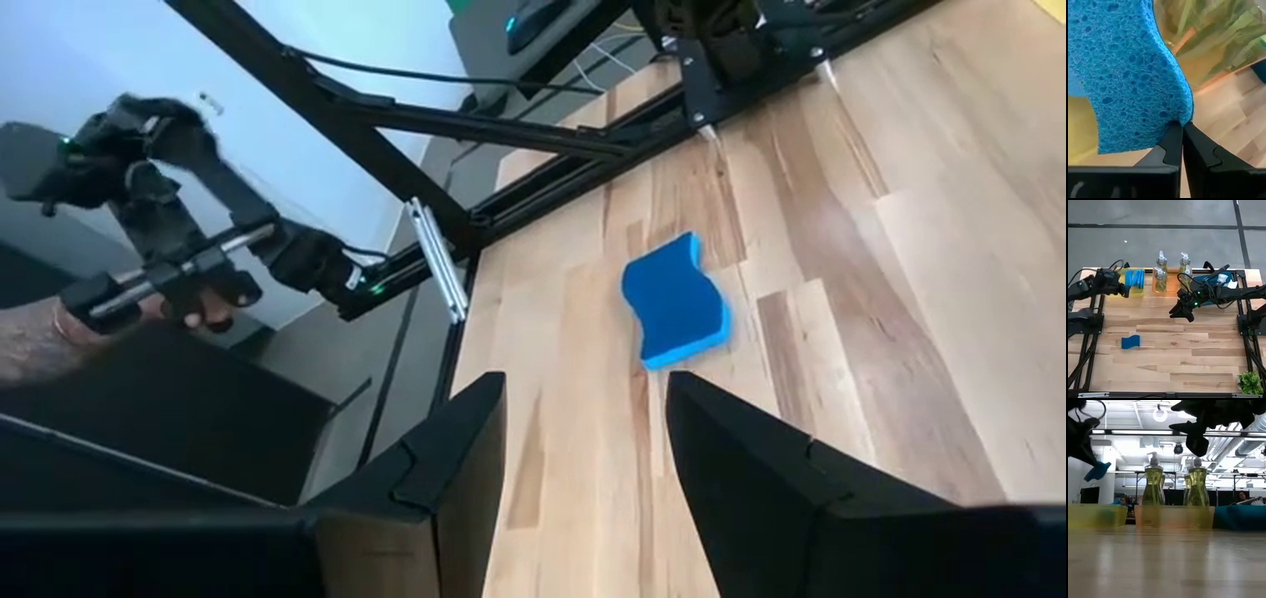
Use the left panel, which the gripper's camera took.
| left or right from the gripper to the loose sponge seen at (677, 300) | Right |
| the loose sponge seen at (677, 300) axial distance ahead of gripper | 11.4 in |
